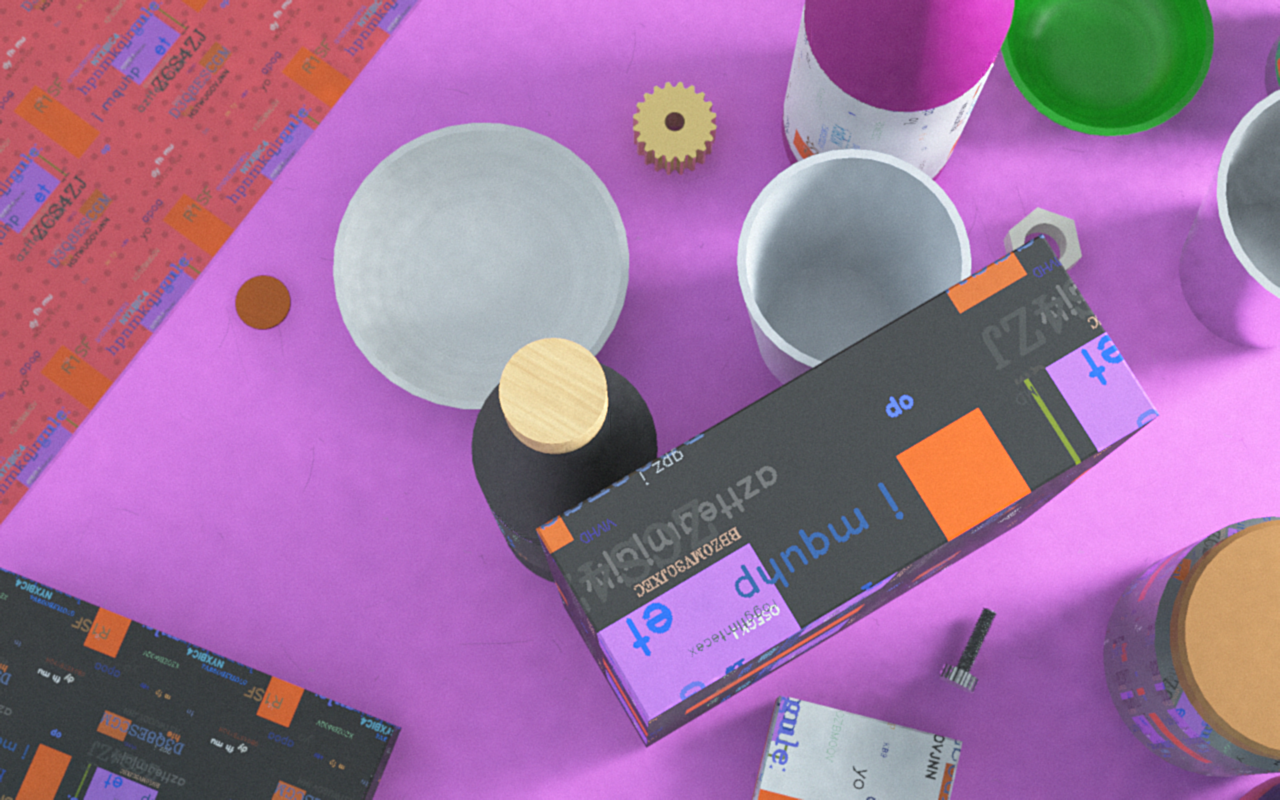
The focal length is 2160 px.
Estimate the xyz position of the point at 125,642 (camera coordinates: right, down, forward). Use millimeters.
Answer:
(-190, 89, 795)

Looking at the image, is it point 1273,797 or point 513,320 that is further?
point 513,320

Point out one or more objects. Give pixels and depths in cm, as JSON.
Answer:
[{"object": "box", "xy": [842, 489], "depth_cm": 60.1}, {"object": "gear", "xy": [677, 114], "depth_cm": 84.3}]

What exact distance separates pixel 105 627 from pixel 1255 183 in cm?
46.6

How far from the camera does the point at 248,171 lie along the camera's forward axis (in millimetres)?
1808

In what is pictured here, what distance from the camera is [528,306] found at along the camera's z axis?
839 mm

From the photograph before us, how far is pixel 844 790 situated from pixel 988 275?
9.62 inches

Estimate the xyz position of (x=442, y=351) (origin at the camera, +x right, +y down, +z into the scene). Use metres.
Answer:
(-0.076, -0.019, 0.834)

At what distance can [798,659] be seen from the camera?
32.17 inches

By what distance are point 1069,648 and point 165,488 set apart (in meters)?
0.35

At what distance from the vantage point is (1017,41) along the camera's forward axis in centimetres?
85.1

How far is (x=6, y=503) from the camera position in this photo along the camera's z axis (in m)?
1.75

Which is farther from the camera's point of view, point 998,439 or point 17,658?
point 17,658

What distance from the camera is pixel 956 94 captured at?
2.386 ft

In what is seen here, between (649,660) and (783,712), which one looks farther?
(783,712)

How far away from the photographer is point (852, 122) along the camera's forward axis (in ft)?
2.48

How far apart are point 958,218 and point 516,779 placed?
266mm

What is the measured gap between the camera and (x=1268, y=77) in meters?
0.86
